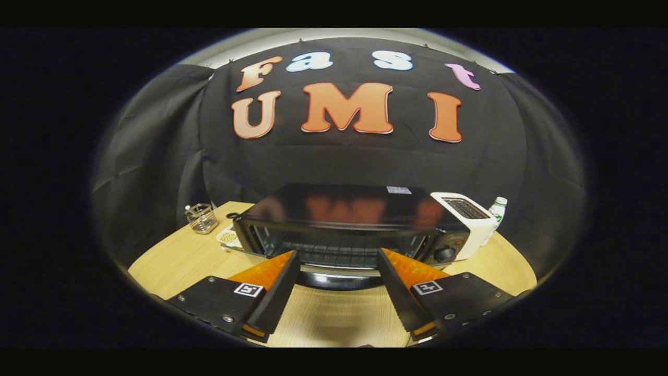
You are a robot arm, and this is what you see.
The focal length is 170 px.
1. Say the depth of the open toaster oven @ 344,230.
22.2 centimetres
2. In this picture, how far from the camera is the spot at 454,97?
44.2 centimetres
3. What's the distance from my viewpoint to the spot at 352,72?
47.8 centimetres
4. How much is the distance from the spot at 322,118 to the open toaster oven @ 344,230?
53.3 centimetres
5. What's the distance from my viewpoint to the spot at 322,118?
58.4 centimetres
